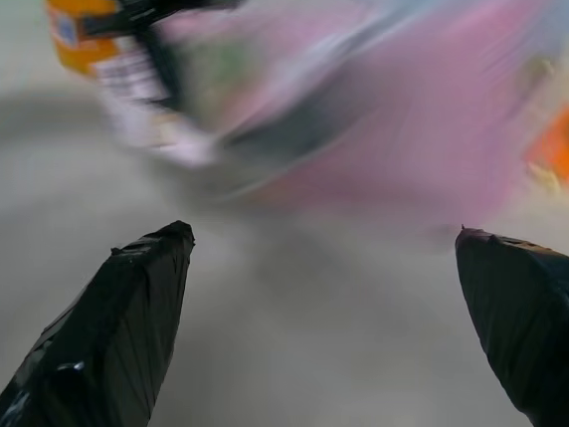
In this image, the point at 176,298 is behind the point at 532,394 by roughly 0.9 inches.
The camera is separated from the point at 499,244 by 3.3 inches.
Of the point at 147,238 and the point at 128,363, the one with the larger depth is the point at 147,238.
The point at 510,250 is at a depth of 3.1 inches.
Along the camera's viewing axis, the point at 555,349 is 2.5 inches out.
